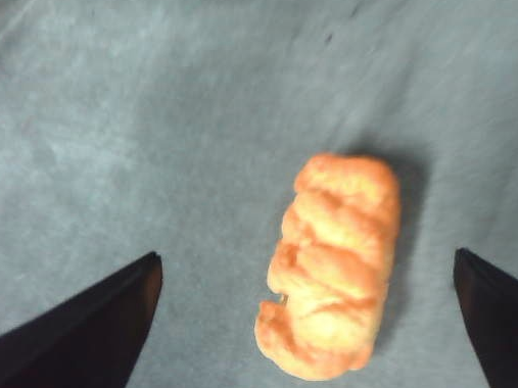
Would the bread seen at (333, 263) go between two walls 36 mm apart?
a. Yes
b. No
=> b
